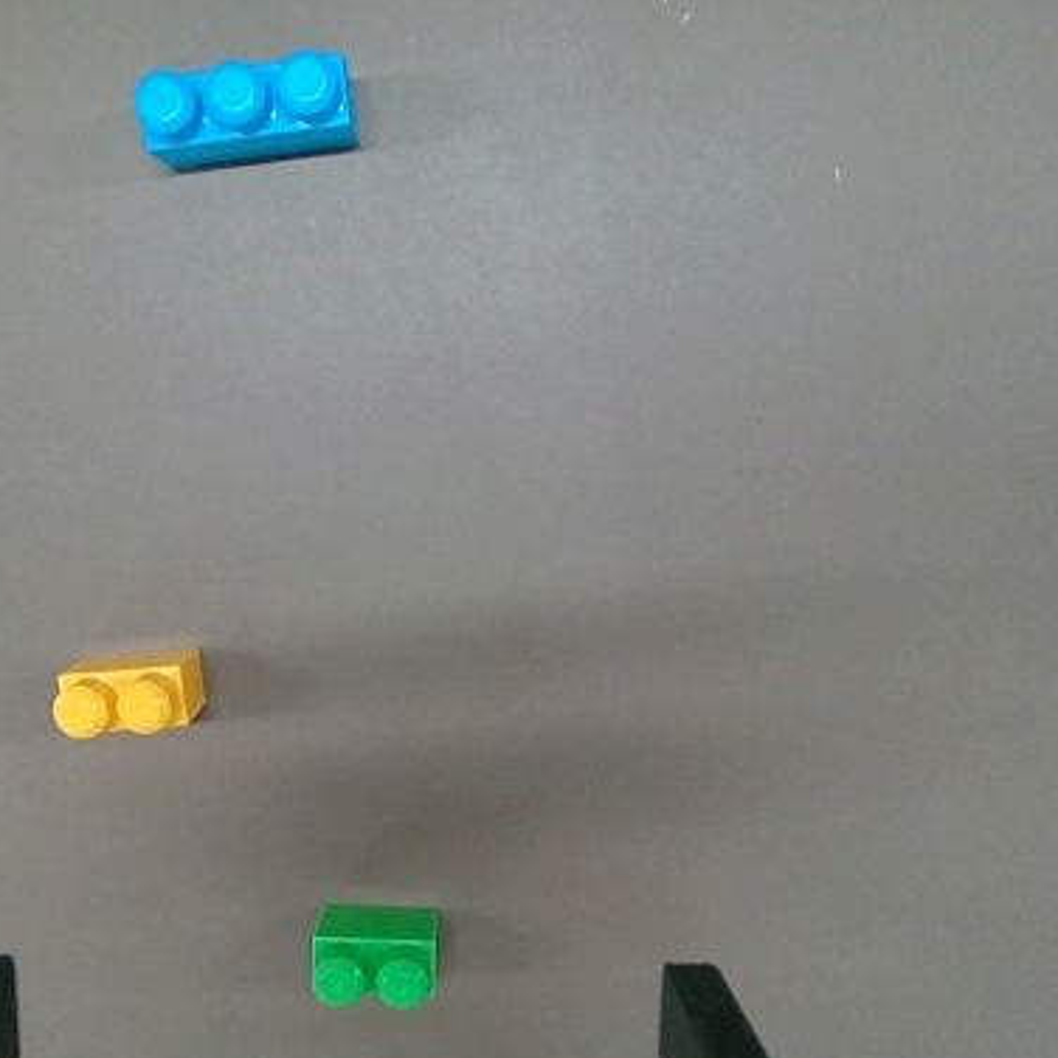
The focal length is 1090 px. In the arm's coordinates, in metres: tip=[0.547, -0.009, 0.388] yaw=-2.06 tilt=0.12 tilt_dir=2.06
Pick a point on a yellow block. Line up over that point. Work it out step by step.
Yellow block: pixel (128, 693)
Spot straight below the gripper: (445, 549)
Gap right in the picture: about -0.151 m
Gap up in the picture: about -0.060 m
Picture right, in the arm's axes = (cos(yaw), sin(yaw)) = (cos(-2.06), sin(-2.06)) = (-0.470, -0.883)
Picture up, in the arm's axes = (-sin(yaw), cos(yaw)) = (0.883, -0.470)
Move = gap right * picture right + gap up * picture up = -0.151 * (-0.470, -0.883) + (-0.060) * (0.883, -0.470) = (0.018, 0.162) m
New position = tip + move = (0.547, -0.009) + (0.018, 0.162) = (0.565, 0.153) m
Length of the move = sqrt(0.018^2 + 0.162^2) = 0.163 m
Lined up before moving (within 0.02 m)? 0.163 >= 0.02, so no
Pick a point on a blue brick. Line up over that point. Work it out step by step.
Blue brick: pixel (240, 111)
Spot straight below the gripper: (445, 549)
Gap right in the picture: about -0.086 m
Gap up in the picture: about 0.204 m
Picture right, in the arm's axes = (cos(yaw), sin(yaw)) = (cos(-2.06), sin(-2.06)) = (-0.470, -0.883)
Picture up, in the arm's axes = (-sin(yaw), cos(yaw)) = (0.883, -0.470)
Move = gap right * picture right + gap up * picture up = -0.086 * (-0.470, -0.883) + 0.204 * (0.883, -0.470) = (0.221, -0.020) m
New position = tip + move = (0.547, -0.009) + (0.221, -0.020) = (0.768, -0.029) m
Length of the move = sqrt(0.221^2 + (-0.020)^2) = 0.222 m
Lined up before moving (within 0.02 m)? 0.222 >= 0.02, so no
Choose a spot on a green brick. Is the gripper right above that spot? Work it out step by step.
Green brick: pixel (378, 952)
Spot straight below the gripper: (445, 549)
Gap right in the picture: about -0.034 m
Gap up in the picture: about -0.197 m
Picture right, in the arm's axes = (cos(yaw), sin(yaw)) = (cos(-2.06), sin(-2.06)) = (-0.470, -0.883)
Picture up, in the arm's axes = (-sin(yaw), cos(yaw)) = (0.883, -0.470)
Move = gap right * picture right + gap up * picture up = -0.034 * (-0.470, -0.883) + (-0.197) * (0.883, -0.470) = (-0.158, 0.123) m
New position = tip + move = (0.547, -0.009) + (-0.158, 0.123) = (0.389, 0.114) m
Length of the move = sqrt((-0.158)^2 + 0.123^2) = 0.200 m
Lined up (within 0.02 m)? 0.200 >= 0.02, so no
